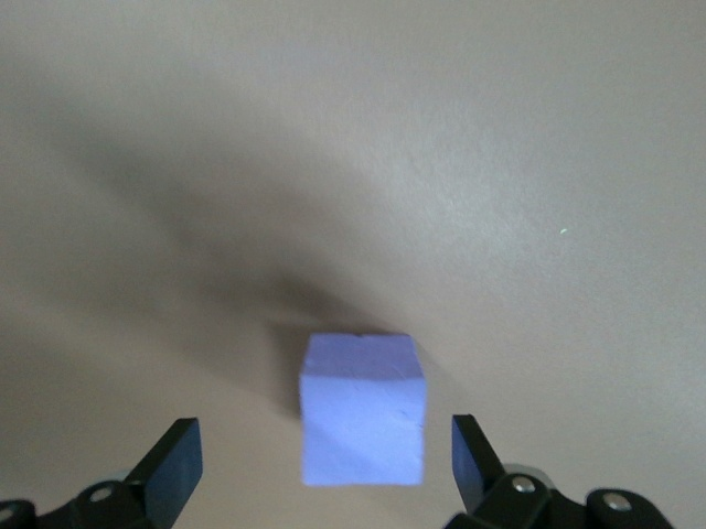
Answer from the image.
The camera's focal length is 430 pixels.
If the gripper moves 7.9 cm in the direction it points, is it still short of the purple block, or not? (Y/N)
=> N.
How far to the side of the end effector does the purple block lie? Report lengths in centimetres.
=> 1.4 cm to the right.
